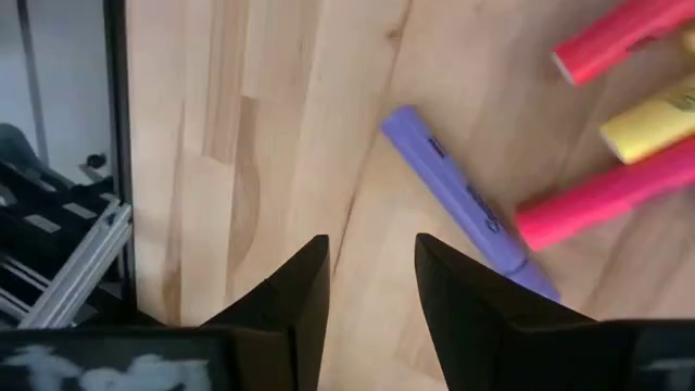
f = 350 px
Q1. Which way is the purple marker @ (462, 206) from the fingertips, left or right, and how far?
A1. 4.7cm to the right

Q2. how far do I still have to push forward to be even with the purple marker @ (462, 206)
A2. 6.7cm

